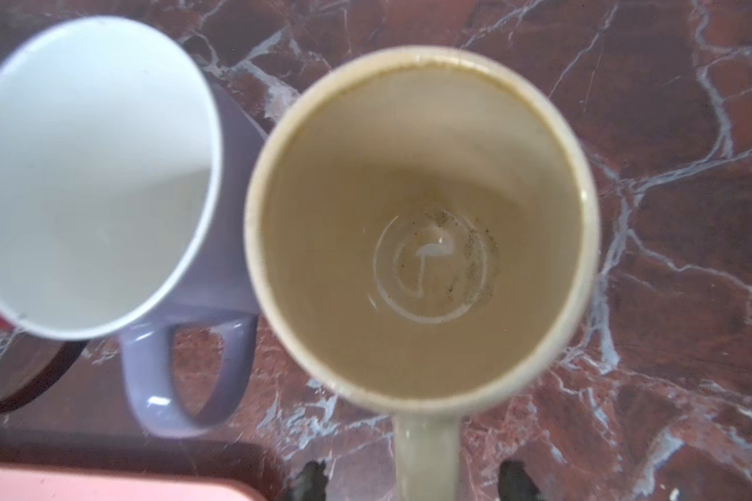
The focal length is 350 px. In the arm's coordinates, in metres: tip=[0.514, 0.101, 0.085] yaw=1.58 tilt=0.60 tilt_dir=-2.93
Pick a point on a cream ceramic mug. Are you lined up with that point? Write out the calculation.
Cream ceramic mug: at (421, 226)
Spot straight below the gripper: (403, 478)
Gap right in the picture ≈ 0.000 m
Gap up in the picture ≈ 0.084 m
Picture right, in the arm's axes = (cos(yaw), sin(yaw)) = (cos(1.58), sin(1.58)) = (-0.009, 1.000)
Picture up, in the arm's axes = (-sin(yaw), cos(yaw)) = (-1.000, -0.009)
Move = gap right × picture right + gap up × picture up = 0.000 × (-0.009, 1.000) + 0.084 × (-1.000, -0.009) = (-0.084, -0.001) m
Goal = tip + move = (0.514, 0.101) + (-0.084, -0.001) = (0.430, 0.100) m
Length of the move = √((-0.084)² + (-0.001)²) = 0.084 m
Lined up (within 0.02 m)? 0.084 ≥ 0.02, so no
